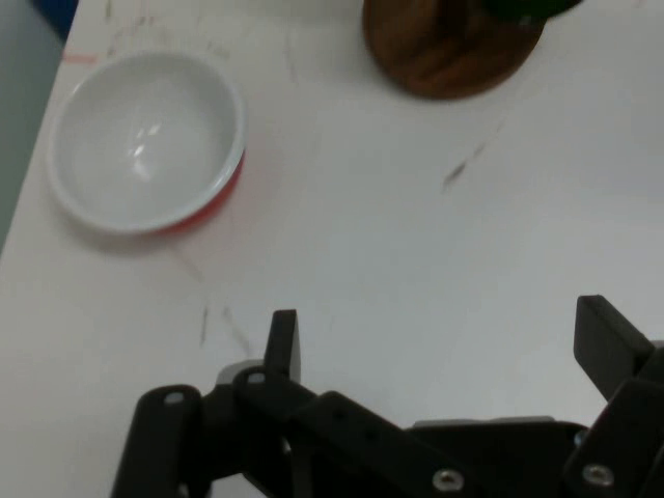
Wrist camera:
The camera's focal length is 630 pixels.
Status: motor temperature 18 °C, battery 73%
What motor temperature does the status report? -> The motor temperature is 18 °C.
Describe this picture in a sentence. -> A black gripper reaches over a marked white surface with a white and red bowl at the upper left and a round brown wooden piece with something green above it at the top edge.
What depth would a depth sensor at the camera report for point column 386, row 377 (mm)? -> 428 millimetres
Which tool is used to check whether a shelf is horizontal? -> A spirit level
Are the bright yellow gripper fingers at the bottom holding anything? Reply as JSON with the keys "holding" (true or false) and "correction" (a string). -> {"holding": false, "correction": "The gripper fingers are black, not bright yellow."}
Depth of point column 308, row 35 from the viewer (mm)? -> 525 millimetres
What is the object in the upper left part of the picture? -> It is a bowl, white on the inside and red on the outside.
